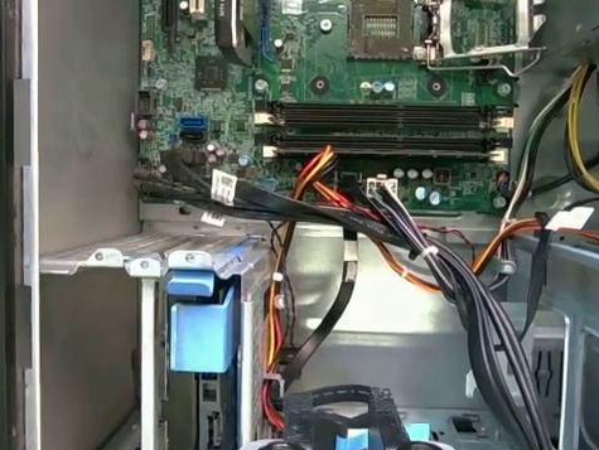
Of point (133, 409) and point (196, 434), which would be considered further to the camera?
point (133, 409)

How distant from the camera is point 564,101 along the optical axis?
303 millimetres

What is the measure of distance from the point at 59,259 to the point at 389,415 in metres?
0.154

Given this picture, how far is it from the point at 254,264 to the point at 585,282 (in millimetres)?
150

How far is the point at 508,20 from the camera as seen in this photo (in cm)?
30.8

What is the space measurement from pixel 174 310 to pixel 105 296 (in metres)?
0.126

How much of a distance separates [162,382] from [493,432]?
0.786 ft

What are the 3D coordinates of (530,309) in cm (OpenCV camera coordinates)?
(11.6, 4.2, 25.1)

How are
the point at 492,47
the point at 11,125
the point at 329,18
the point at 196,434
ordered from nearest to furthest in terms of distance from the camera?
the point at 11,125, the point at 196,434, the point at 492,47, the point at 329,18

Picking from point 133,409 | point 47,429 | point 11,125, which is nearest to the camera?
point 11,125

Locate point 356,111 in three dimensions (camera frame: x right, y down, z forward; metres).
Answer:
(0.036, -0.072, 0.317)

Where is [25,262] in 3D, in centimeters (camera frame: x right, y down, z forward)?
(-10.2, 1.4, 18.7)

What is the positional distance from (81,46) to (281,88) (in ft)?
0.398

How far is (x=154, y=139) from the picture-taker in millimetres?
331

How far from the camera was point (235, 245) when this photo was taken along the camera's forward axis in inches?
10.71

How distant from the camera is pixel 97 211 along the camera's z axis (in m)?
0.282

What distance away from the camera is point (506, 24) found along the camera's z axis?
0.308 metres

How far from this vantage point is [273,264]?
286mm

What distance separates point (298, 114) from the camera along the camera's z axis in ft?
1.043

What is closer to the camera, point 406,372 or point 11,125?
point 11,125

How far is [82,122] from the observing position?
0.260 meters

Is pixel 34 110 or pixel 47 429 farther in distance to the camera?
pixel 47 429

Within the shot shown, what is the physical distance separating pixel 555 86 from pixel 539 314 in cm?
15.2
